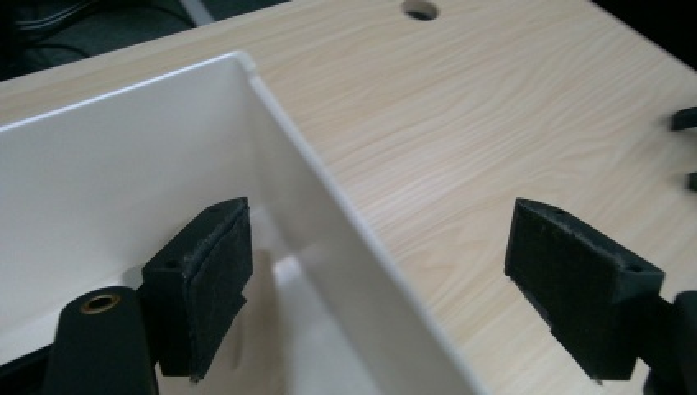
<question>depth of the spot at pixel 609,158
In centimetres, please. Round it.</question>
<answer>36 cm.</answer>
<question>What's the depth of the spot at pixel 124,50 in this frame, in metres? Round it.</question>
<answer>0.37 m.</answer>
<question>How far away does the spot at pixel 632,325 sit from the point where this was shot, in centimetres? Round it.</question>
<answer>7 cm.</answer>
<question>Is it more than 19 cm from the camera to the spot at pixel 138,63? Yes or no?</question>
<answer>Yes.</answer>
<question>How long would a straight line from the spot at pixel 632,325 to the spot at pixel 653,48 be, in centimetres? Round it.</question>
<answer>58 cm.</answer>
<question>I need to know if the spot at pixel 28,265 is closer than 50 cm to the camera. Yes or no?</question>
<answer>Yes.</answer>
